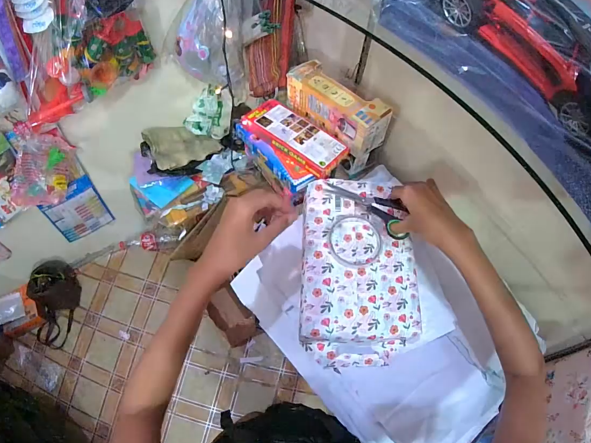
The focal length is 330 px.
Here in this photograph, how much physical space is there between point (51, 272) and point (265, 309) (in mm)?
1378

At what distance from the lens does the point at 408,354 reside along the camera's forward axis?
0.489 m

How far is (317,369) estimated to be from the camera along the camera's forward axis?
495mm

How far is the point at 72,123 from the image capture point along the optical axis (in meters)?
0.943

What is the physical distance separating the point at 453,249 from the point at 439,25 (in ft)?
0.883

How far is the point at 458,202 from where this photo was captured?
0.537 meters

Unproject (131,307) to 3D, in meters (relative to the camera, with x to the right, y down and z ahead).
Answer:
(-0.800, 0.428, 1.446)

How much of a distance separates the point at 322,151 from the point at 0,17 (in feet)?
2.739

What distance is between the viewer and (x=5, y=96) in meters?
0.531

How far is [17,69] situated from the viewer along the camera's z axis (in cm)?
54.8

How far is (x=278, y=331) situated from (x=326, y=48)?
1.844 ft

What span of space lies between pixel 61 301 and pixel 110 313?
0.292 m

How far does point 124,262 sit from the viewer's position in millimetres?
1539

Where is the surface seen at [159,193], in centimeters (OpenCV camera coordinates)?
(-46.2, -9.9, 105.8)

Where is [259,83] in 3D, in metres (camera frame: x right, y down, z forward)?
(-0.076, -0.311, 0.693)

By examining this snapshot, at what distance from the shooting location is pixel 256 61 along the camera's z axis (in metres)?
0.674

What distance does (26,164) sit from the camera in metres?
0.809

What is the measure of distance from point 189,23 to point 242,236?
0.617 meters

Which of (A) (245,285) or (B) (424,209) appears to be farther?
(A) (245,285)
